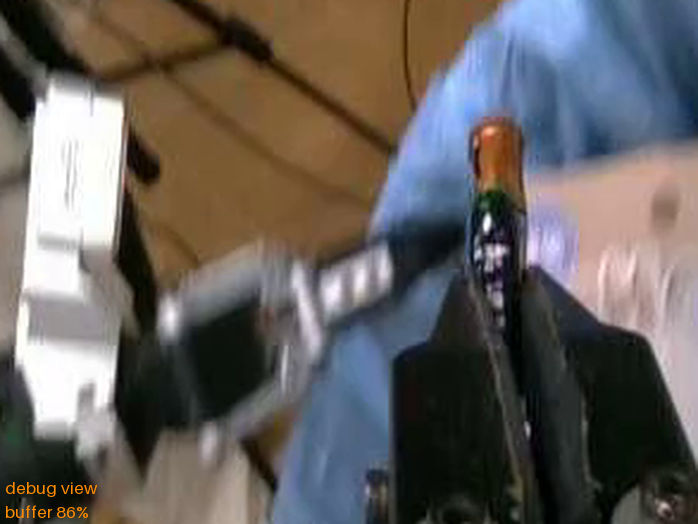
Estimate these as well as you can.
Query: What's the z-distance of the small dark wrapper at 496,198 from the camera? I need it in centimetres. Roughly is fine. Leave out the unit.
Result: 15
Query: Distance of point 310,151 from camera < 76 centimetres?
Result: no
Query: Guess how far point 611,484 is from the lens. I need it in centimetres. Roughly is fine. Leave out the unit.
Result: 9
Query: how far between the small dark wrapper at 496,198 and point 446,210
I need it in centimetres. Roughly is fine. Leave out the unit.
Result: 11
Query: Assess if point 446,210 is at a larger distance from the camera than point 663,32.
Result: yes
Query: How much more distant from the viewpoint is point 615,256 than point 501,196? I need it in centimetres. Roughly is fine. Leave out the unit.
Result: 6
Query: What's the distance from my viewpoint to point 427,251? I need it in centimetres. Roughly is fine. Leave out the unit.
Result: 26
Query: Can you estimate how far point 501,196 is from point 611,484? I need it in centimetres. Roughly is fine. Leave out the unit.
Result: 7
